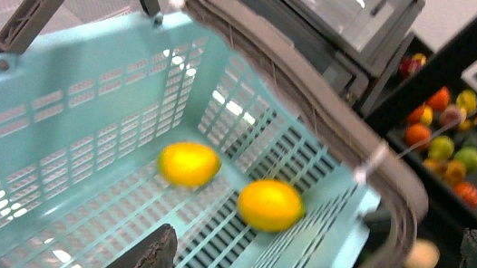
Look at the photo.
lateral offset of the pale teal plastic basket at (102, 93) from the gripper fingers?
Answer: Approximately 18.2 centimetres left.
lateral offset of the lemon at (270, 205) from the gripper fingers?
Answer: Approximately 2.9 centimetres left.
